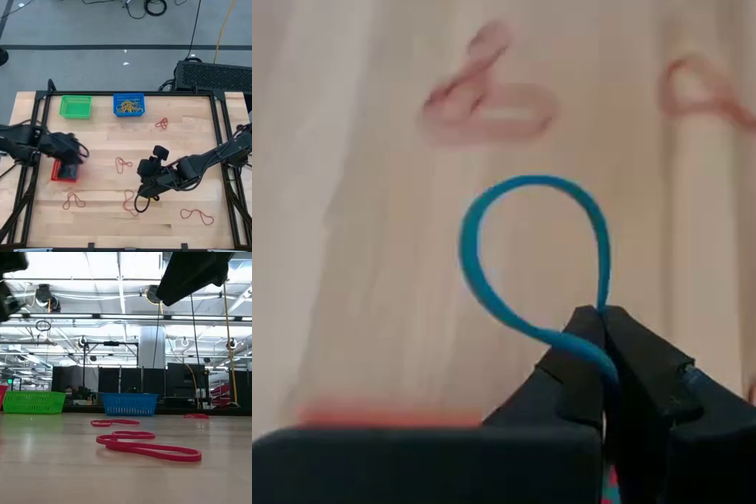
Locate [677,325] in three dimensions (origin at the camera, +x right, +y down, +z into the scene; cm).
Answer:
(9.8, 4.2, 25.7)

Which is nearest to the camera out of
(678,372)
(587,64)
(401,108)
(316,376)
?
(678,372)

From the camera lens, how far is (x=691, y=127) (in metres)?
0.295

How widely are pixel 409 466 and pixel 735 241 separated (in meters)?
0.283

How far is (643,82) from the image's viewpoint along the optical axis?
0.301 metres

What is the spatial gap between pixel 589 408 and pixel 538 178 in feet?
0.723

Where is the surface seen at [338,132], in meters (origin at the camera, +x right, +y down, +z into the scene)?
(-0.091, -0.066, 0.271)

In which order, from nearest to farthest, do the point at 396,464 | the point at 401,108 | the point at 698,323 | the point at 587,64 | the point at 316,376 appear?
the point at 396,464 < the point at 316,376 < the point at 698,323 < the point at 401,108 < the point at 587,64

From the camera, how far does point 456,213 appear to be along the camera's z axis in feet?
0.866

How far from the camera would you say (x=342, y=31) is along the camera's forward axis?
0.290 meters

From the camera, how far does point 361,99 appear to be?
0.914 ft

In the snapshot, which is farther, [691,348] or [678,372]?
[691,348]

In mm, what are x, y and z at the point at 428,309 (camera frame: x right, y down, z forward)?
(-38, 30, 248)

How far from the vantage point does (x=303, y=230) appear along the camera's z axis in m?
0.254

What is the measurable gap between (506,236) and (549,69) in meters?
0.116

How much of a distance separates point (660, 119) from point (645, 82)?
0.029 meters

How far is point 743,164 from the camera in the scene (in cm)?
29.2

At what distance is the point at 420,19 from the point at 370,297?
17.5 centimetres

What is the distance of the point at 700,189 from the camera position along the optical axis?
0.283 meters

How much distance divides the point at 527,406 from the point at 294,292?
0.693 ft

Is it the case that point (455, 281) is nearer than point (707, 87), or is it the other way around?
point (455, 281)

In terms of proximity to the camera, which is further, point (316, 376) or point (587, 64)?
point (587, 64)

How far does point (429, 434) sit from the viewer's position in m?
0.035
